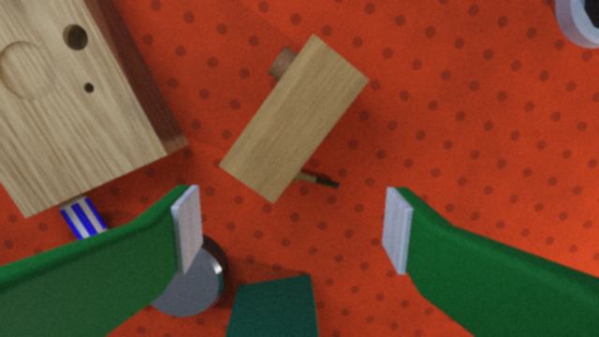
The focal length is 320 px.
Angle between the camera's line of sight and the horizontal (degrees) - 77°
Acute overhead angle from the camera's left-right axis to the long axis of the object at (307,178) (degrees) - 16°
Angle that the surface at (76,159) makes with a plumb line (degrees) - 90°
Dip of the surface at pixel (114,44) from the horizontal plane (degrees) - 90°
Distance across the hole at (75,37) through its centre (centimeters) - 1.9cm
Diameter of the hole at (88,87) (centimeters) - 0.8cm
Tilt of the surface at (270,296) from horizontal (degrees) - 90°
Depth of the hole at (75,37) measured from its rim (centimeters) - 2.2cm
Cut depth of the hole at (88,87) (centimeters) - 1.2cm
